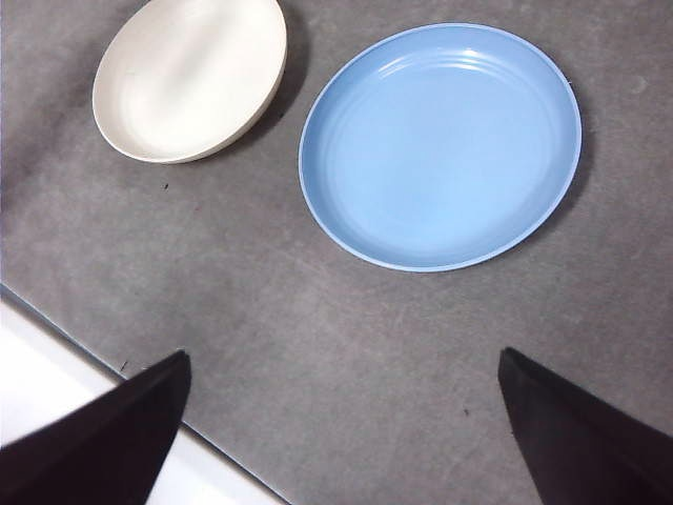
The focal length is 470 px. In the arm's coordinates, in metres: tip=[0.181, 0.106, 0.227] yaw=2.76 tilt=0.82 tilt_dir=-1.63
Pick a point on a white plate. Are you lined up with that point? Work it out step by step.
White plate: at (189, 79)
Spot straight below the gripper: (447, 417)
Error right in the image ~ -0.215 m
Error up in the image ~ 0.306 m
Image right, in the arm's axes = (cos(yaw), sin(yaw)) = (cos(2.76), sin(2.76)) = (-0.928, 0.372)
Image up, in the arm's axes = (-sin(yaw), cos(yaw)) = (-0.372, -0.928)
Move = error right * image right + error up * image up = -0.215 * (-0.928, 0.372) + 0.306 * (-0.372, -0.928) = (0.086, -0.364) m
Target = tip + move = (0.181, 0.106) + (0.086, -0.364) = (0.267, -0.258) m
Distance to move = sqrt(0.086**2 + (-0.364)**2) = 0.374 m
Lined up (within 0.02 m)? 0.374 >= 0.02, so no
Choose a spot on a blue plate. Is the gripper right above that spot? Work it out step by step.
Blue plate: at (443, 146)
Spot straight below the gripper: (447, 417)
Error right in the image ~ 0.013 m
Error up in the image ~ 0.193 m
Image right, in the arm's axes = (cos(yaw), sin(yaw)) = (cos(2.76), sin(2.76)) = (-0.928, 0.372)
Image up, in the arm's axes = (-sin(yaw), cos(yaw)) = (-0.372, -0.928)
Move = error right * image right + error up * image up = 0.013 * (-0.928, 0.372) + 0.193 * (-0.372, -0.928) = (-0.084, -0.174) m
Target = tip + move = (0.181, 0.106) + (-0.084, -0.174) = (0.097, -0.068) m
Distance to move = sqrt((-0.084)**2 + (-0.174)**2) = 0.193 m
Lined up (within 0.02 m)? 0.193 >= 0.02, so no
